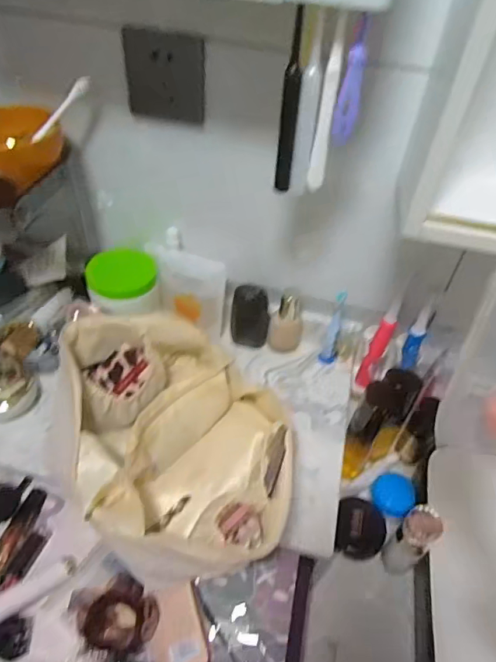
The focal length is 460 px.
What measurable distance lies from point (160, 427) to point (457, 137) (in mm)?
437

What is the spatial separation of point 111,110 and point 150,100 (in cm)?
5.1

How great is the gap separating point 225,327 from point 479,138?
1.261 feet

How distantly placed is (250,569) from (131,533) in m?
0.146

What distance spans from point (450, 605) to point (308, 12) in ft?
1.924

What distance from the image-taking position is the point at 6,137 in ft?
1.569

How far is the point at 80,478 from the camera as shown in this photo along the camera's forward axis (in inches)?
18.65

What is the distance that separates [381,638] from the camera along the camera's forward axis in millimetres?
511

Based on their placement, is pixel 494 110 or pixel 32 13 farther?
pixel 32 13

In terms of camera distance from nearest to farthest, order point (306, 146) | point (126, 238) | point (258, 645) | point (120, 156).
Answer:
point (306, 146) < point (258, 645) < point (120, 156) < point (126, 238)

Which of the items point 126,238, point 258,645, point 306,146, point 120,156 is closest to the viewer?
point 306,146

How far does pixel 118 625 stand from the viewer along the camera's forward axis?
1.472 feet

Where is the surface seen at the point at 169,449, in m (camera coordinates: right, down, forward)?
(-0.091, 0.136, 0.533)

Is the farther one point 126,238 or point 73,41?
point 126,238

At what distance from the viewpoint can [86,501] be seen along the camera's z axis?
47.5 cm

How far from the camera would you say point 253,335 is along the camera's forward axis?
657 mm

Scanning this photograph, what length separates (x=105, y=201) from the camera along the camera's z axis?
1.995 feet

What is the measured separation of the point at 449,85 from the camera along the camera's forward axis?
16.57 inches

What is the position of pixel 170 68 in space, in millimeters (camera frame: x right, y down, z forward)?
(-81, -273, 467)

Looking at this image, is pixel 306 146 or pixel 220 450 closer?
pixel 306 146

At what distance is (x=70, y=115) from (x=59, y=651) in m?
0.549

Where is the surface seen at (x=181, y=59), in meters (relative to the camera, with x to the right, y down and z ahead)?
(-0.068, -0.277, 0.458)

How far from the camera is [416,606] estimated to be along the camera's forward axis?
21.43 inches
